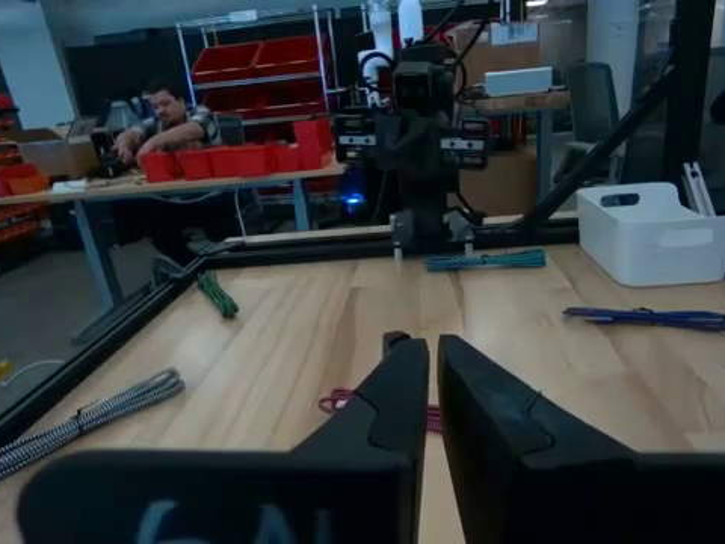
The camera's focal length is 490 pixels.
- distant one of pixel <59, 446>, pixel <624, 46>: pixel <624, 46>
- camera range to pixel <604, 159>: 2.2 feet
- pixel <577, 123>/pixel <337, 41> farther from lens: pixel <337, 41>
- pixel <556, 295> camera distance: 1.9 feet
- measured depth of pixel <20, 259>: 13.5 feet
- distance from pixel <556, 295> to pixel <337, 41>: 12.3 feet
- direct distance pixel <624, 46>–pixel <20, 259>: 17.6 feet
